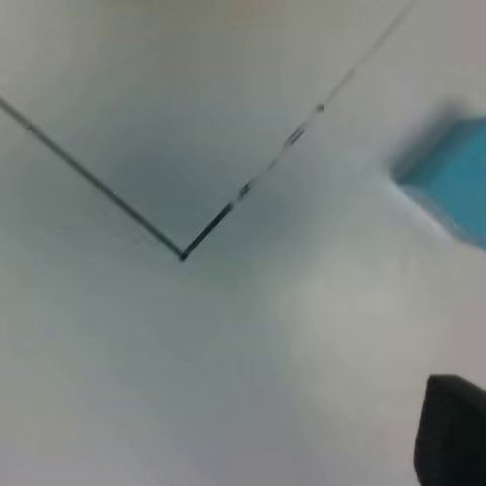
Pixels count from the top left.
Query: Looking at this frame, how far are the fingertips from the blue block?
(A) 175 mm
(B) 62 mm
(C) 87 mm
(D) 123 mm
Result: (A) 175 mm
